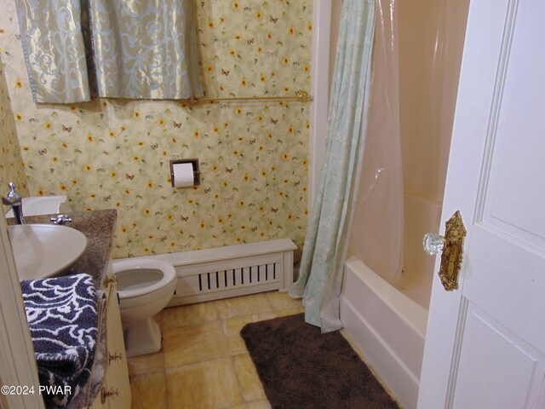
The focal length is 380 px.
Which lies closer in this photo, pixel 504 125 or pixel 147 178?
pixel 504 125

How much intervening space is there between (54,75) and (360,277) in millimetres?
1864

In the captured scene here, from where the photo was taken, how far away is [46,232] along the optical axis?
122cm

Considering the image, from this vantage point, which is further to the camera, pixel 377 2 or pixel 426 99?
pixel 426 99

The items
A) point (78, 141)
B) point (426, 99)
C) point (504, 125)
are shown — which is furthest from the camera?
point (426, 99)

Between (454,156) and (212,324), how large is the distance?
1.79m

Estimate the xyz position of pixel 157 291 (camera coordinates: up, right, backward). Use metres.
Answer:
(-0.43, -0.57, -1.91)

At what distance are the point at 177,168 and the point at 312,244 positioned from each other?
0.92 metres

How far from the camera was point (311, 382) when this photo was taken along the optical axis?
180 centimetres

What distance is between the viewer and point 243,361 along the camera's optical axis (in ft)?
6.43

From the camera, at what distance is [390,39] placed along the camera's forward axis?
1.80 meters

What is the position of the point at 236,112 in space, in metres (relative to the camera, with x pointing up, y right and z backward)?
(0.56, -0.22, -2.32)

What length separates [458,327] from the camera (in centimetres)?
87

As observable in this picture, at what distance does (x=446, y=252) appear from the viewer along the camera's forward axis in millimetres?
871

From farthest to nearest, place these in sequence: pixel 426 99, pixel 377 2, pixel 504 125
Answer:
pixel 426 99, pixel 377 2, pixel 504 125

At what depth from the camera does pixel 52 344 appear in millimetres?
671

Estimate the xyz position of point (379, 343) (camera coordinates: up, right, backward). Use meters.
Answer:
(-0.67, 0.51, -1.85)

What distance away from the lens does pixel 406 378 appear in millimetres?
1642

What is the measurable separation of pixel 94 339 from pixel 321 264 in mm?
1605

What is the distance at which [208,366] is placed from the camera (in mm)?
1930

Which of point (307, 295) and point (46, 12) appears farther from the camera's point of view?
point (307, 295)

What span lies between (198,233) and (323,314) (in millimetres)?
918

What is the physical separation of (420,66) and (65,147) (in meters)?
2.20
